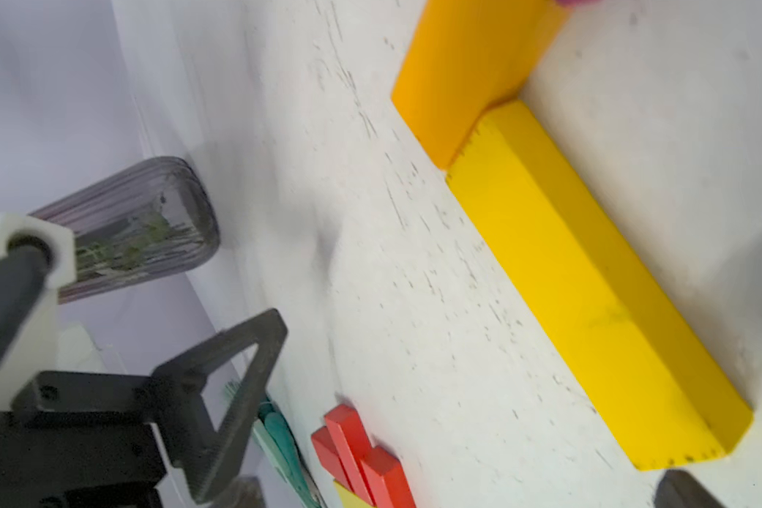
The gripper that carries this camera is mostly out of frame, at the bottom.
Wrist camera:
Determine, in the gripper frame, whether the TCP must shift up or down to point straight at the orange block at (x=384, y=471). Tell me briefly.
Move the gripper down.
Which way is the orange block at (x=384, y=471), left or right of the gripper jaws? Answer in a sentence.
Compared with the jaws, the orange block at (x=384, y=471) is off to the left.
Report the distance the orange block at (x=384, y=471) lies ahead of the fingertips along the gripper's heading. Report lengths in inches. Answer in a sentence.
For the fingertips to be even with the orange block at (x=384, y=471), the arm must advance 5.6 inches.
